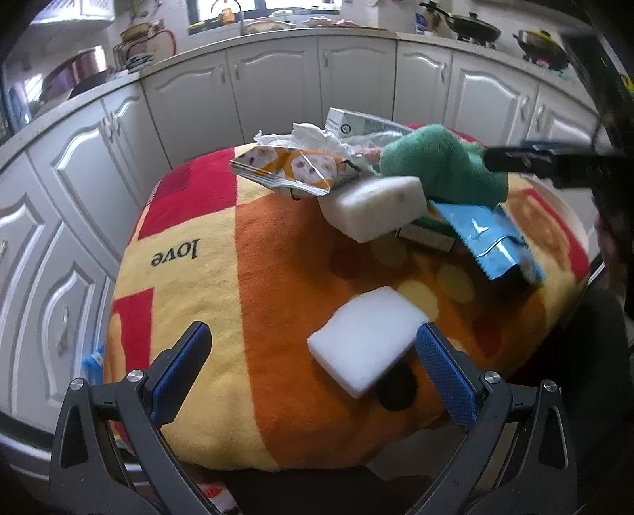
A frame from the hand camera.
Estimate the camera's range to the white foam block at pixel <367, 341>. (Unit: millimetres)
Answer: Close to 120 millimetres.
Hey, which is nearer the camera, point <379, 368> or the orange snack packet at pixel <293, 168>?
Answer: That would be point <379, 368>.
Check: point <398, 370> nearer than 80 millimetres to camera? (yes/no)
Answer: no
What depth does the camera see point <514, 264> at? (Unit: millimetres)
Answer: 118 millimetres, roughly.
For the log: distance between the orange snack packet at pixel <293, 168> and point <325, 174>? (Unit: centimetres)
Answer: Somewhere around 2.5 centimetres.
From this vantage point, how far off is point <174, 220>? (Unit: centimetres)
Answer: Estimated at 24.7 centimetres.
